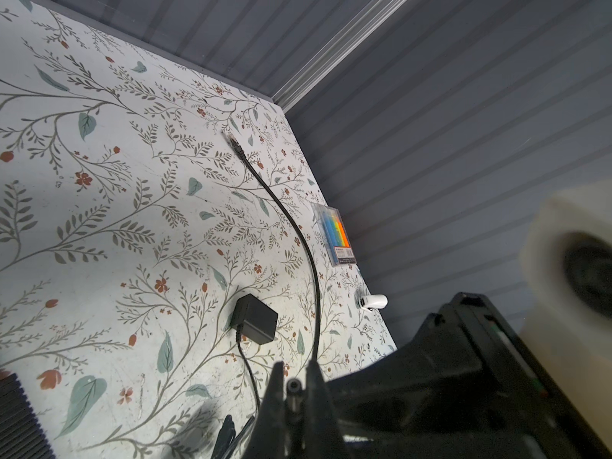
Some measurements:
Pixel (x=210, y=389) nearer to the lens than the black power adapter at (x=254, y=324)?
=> yes
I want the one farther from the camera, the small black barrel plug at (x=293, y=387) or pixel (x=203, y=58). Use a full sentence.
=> Of the small black barrel plug at (x=293, y=387) and pixel (x=203, y=58), the camera is farther from pixel (x=203, y=58).
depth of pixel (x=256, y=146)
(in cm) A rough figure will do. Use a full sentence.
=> From where the picture was taken, pixel (x=256, y=146) is about 50 centimetres away.
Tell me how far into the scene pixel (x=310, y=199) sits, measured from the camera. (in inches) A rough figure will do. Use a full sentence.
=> Looking through the camera, pixel (x=310, y=199) is about 23 inches away.
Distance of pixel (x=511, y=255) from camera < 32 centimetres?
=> no
